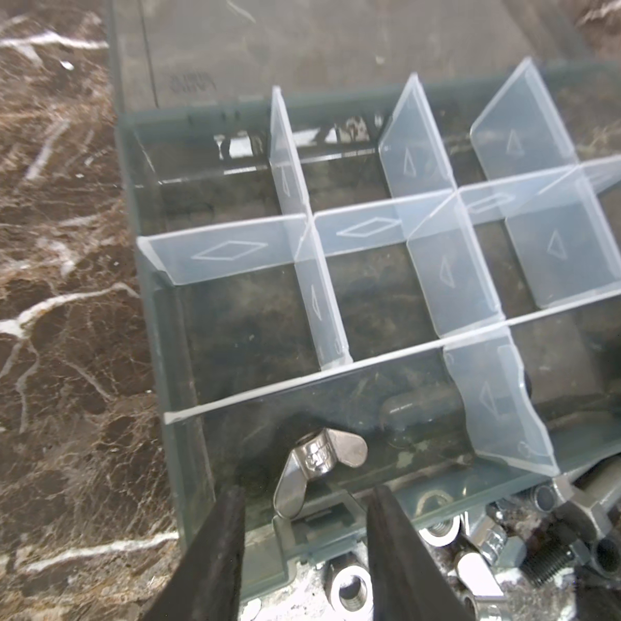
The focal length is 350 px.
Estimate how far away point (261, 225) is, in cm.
15.3
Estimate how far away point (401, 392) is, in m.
0.199
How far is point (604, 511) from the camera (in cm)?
17.8
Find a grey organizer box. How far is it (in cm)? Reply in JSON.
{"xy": [213, 262], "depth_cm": 17.7}
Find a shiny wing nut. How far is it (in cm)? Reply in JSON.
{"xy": [331, 447], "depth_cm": 17.3}
